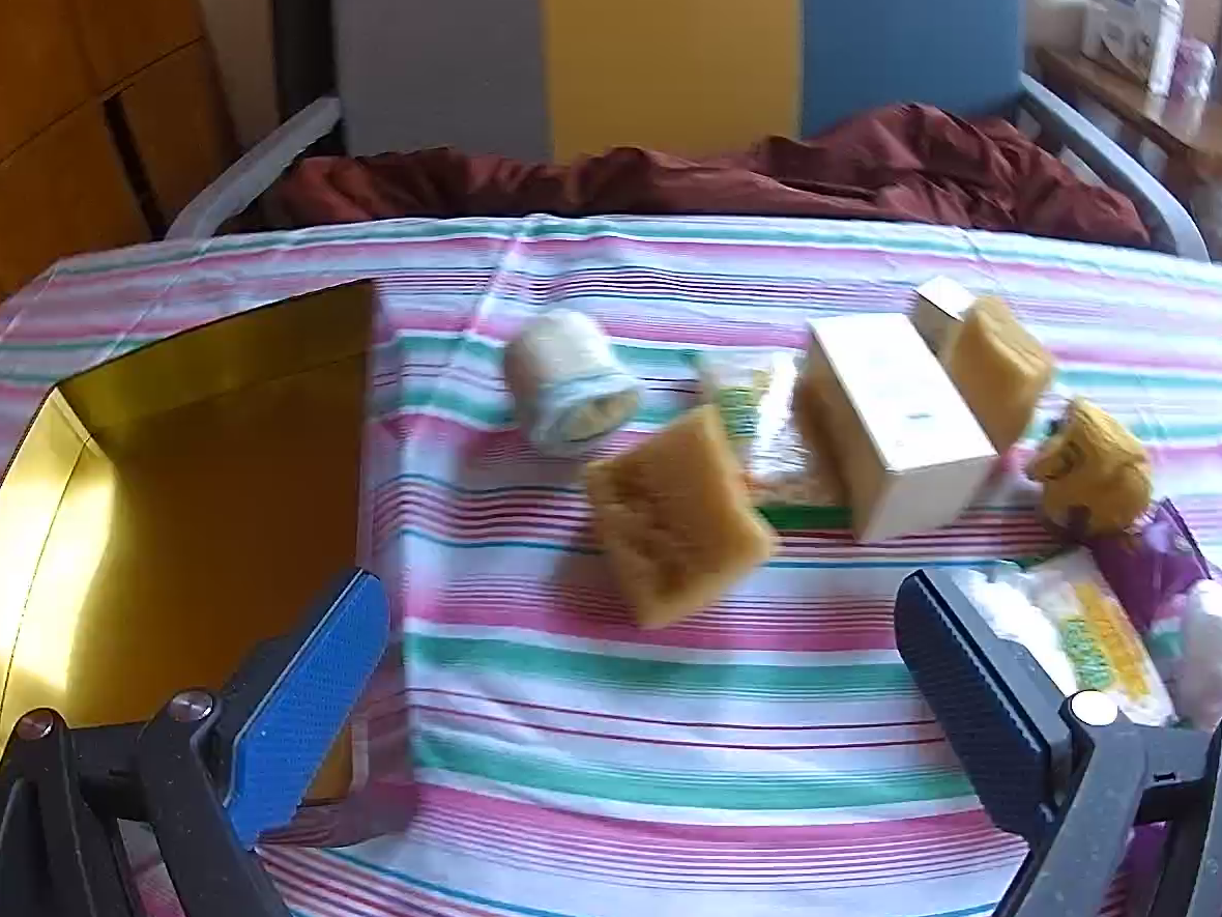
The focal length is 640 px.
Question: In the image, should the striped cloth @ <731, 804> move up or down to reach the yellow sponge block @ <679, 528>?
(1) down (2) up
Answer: 2

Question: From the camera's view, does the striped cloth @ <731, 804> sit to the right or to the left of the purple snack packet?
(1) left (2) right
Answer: 1

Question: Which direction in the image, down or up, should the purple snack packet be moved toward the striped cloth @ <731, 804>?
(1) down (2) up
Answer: 1

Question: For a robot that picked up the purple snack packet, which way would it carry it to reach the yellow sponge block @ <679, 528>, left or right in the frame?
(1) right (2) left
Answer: 2

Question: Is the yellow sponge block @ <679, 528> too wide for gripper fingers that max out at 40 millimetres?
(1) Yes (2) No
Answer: 1

